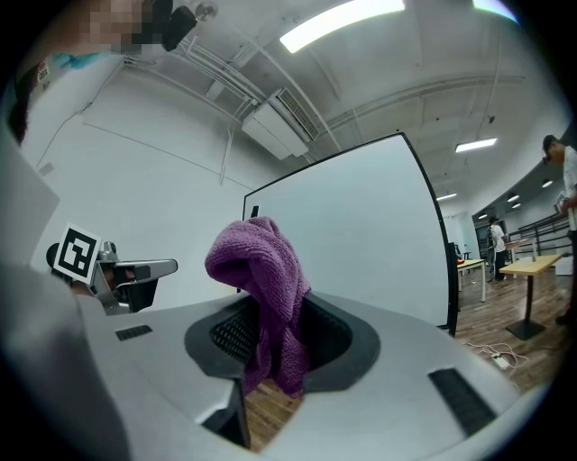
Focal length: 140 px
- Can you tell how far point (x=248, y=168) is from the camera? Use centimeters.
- 182.3 cm.
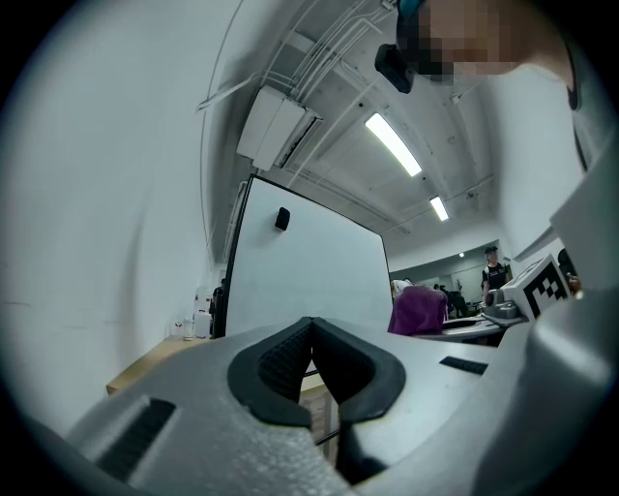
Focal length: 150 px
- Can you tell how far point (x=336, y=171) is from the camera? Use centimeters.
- 260.3 cm.
